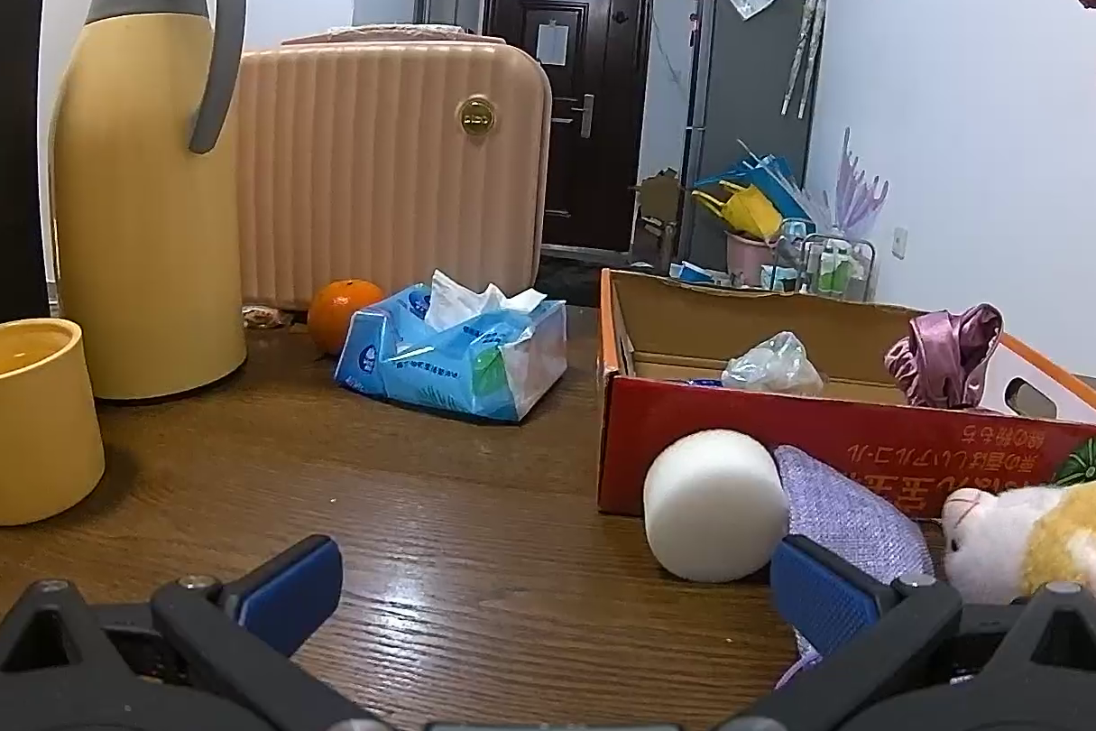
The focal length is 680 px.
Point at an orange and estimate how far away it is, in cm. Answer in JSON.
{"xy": [334, 304], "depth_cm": 46.6}
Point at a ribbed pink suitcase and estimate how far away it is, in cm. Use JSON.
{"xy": [389, 153], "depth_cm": 49.2}
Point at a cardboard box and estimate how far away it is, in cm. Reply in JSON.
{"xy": [1040, 426], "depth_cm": 28.8}
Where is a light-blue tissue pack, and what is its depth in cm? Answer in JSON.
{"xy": [489, 365], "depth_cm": 39.4}
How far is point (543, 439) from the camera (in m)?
0.389
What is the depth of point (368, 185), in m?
0.502
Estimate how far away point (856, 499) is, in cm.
24.9
